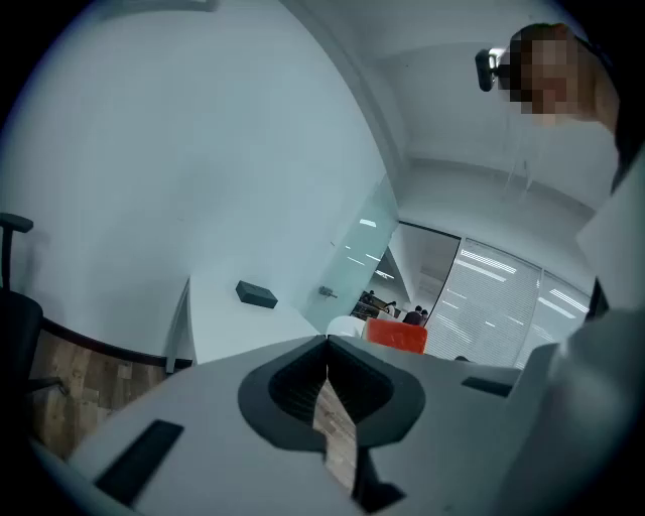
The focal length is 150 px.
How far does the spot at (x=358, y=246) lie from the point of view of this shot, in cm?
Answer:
164.6 centimetres
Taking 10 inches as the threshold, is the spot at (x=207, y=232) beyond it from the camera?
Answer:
yes
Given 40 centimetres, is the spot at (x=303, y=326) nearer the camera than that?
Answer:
no
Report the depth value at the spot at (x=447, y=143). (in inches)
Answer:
59.7 inches
